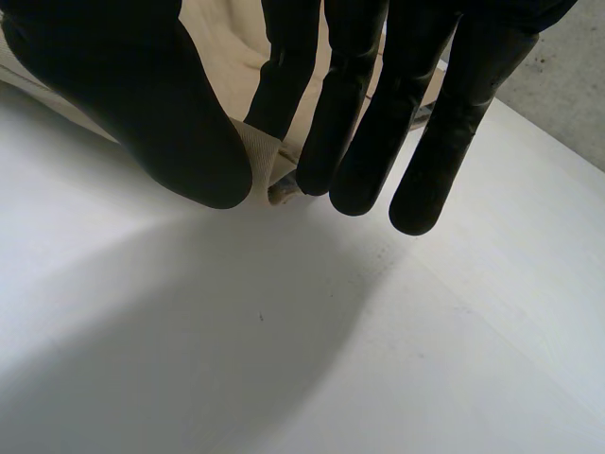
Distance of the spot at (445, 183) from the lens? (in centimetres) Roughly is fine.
Close to 11cm.

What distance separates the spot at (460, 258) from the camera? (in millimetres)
That's 225mm.

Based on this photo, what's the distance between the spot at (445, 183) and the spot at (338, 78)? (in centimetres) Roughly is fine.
I'd say 5cm.

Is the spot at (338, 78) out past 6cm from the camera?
yes

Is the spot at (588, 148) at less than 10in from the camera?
no

